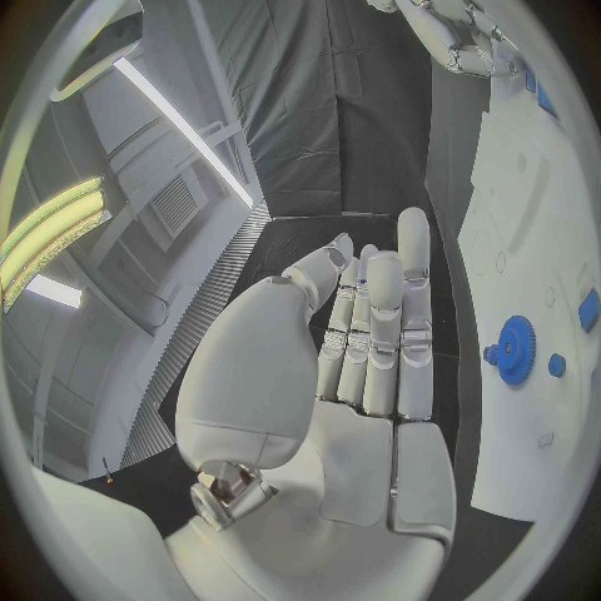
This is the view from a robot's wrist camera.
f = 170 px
In this picture, how far from the camera is point (318, 202)? Depth: 4.0 feet.
how far away is point (264, 229) from the camera in this shot The camera is 4.6 feet from point (264, 229).
i need the depth for point (174, 323) 4.1 feet.
Which is closer: point (224, 119), point (291, 130)? Point (291, 130) sits closer.
I want to know how far point (307, 179) is from the camera. 3.7 feet or so.
Tell me how far into the scene point (272, 165) sits, measured from the camera. It's roughly 3.7 feet from the lens.
